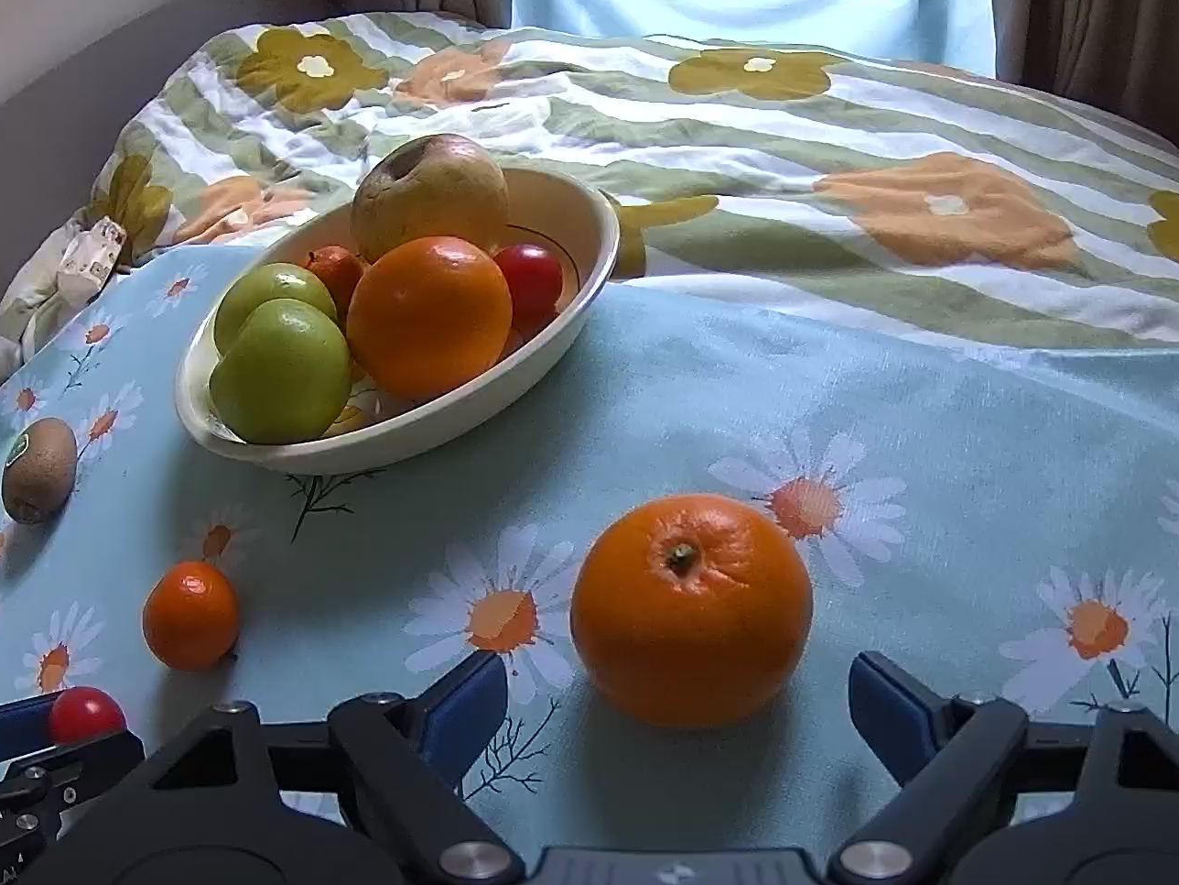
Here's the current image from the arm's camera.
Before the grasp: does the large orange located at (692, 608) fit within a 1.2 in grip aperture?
Nope
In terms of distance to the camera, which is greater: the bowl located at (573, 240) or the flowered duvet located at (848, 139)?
The flowered duvet
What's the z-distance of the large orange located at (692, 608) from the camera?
~140 mm
